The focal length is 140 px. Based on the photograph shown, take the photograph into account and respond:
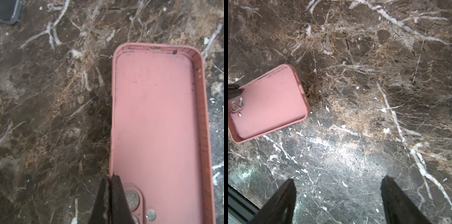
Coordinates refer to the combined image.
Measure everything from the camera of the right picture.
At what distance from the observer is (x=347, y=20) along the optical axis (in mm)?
188

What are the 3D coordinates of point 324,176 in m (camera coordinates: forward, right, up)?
(0.229, -0.025, -0.100)

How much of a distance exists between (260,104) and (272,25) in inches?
5.19

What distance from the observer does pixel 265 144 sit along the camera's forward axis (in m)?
0.267

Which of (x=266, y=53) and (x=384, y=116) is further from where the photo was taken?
(x=266, y=53)

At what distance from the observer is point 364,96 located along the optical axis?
192 mm

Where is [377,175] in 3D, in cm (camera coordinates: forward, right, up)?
(19.8, 5.4, -8.5)

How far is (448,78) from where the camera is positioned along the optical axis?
0.516ft

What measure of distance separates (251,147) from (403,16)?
1.099ft

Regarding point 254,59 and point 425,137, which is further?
point 254,59

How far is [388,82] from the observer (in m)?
0.179

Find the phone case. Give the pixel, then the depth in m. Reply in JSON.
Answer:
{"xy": [270, 104], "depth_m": 0.201}

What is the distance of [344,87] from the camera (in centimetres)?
20.0

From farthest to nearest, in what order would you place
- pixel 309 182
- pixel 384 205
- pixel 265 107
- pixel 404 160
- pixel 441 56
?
pixel 309 182 → pixel 265 107 → pixel 404 160 → pixel 441 56 → pixel 384 205

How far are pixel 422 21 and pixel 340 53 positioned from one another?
106 millimetres

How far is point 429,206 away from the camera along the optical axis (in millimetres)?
180

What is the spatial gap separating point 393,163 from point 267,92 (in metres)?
0.200

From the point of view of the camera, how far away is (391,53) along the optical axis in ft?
0.571
